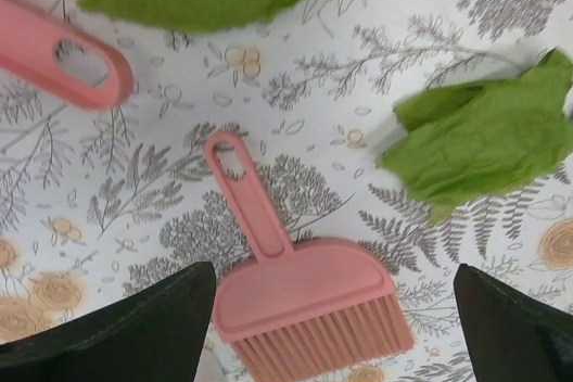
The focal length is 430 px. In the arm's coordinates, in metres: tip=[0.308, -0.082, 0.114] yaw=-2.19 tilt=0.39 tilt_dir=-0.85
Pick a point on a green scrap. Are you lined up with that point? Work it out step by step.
Green scrap: pixel (483, 137)
Spot straight below the gripper: (320, 168)
Error right in the image ≈ 0.082 m
Error up in the image ≈ 0.021 m
Image right, in the arm's axes = (cos(yaw), sin(yaw)) = (cos(-2.19), sin(-2.19)) = (-0.580, -0.814)
Image up, in the arm's axes = (-sin(yaw), cos(yaw)) = (0.814, -0.580)
Move = error right × image right + error up × image up = 0.082 × (-0.580, -0.814) + 0.021 × (0.814, -0.580) = (-0.030, -0.079) m
Target = tip + move = (0.308, -0.082) + (-0.030, -0.079) = (0.278, -0.161) m
Length of the move = √((-0.030)² + (-0.079)²) = 0.085 m
Lined up (within 0.02 m)? 0.085 ≥ 0.02, so no
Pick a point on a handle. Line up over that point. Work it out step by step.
Handle: pixel (250, 202)
Spot straight below the gripper: (320, 168)
Error right in the image ≈ -0.040 m
Error up in the image ≈ -0.019 m
Image right, in the arm's axes = (cos(yaw), sin(yaw)) = (cos(-2.19), sin(-2.19)) = (-0.580, -0.814)
Image up, in the arm's axes = (-sin(yaw), cos(yaw)) = (0.814, -0.580)
Move = error right × image right + error up × image up = -0.040 × (-0.580, -0.814) + (-0.019) × (0.814, -0.580) = (0.008, 0.044) m
Target = tip + move = (0.308, -0.082) + (0.008, 0.044) = (0.316, -0.038) m
Length of the move = √(0.008² + 0.044²) = 0.045 m
Lined up already (within 0.02 m)? 0.045 ≥ 0.02, so no
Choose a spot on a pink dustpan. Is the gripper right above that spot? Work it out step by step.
Pink dustpan: pixel (33, 34)
Spot straight below the gripper: (320, 168)
Error right in the image ≈ -0.109 m
Error up in the image ≈ 0.072 m
Image right, in the arm's axes = (cos(yaw), sin(yaw)) = (cos(-2.19), sin(-2.19)) = (-0.580, -0.814)
Image up, in the arm's axes = (-sin(yaw), cos(yaw)) = (0.814, -0.580)
Move = error right × image right + error up × image up = -0.109 × (-0.580, -0.814) + 0.072 × (0.814, -0.580) = (0.122, 0.047) m
Target = tip + move = (0.308, -0.082) + (0.122, 0.047) = (0.430, -0.035) m
Length of the move = √(0.122² + 0.047²) = 0.131 m
Lined up (within 0.02 m)? 0.131 ≥ 0.02, so no
